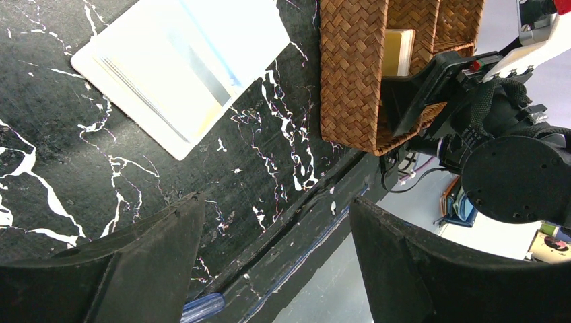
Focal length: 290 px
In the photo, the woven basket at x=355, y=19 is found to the right of the gripper.
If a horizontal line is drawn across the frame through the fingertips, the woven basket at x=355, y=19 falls above it.
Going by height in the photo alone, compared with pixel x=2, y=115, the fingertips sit lower.
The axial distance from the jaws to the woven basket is 20.1 centimetres.
